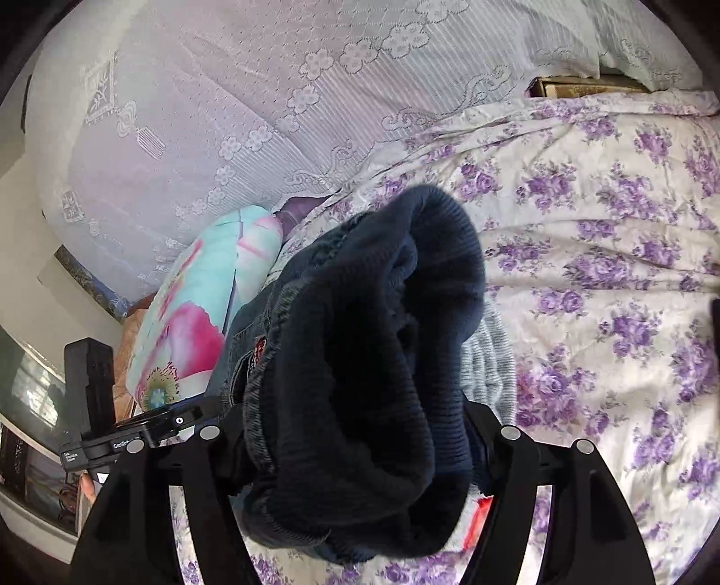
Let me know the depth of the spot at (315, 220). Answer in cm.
45.5 cm
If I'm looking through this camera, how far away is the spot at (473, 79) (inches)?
8.0 in
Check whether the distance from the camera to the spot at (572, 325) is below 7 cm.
No
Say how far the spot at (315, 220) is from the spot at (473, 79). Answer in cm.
33.4 cm
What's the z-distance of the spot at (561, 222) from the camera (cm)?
19.2 cm
